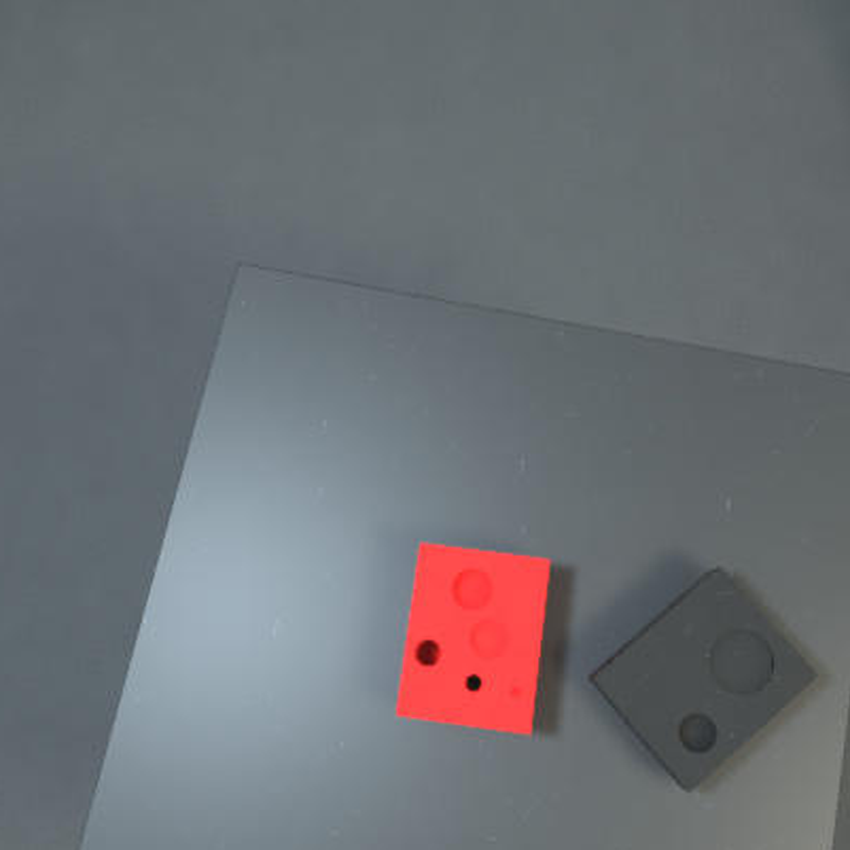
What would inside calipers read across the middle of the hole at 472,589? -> 3.6 cm.
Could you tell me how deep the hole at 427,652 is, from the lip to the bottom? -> 4.0 cm.
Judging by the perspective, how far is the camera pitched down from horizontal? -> 76 degrees.
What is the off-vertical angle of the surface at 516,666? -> 90 degrees.
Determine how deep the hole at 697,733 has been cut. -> 1.4 cm.
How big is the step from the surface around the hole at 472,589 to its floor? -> 1.1 cm.
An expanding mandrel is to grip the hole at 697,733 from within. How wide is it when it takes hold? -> 3.2 cm.
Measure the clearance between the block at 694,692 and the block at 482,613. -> 4.7 cm.
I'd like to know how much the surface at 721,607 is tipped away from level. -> 0 degrees.
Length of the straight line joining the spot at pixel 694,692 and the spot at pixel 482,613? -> 19.0 cm.
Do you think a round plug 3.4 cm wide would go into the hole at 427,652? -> No.
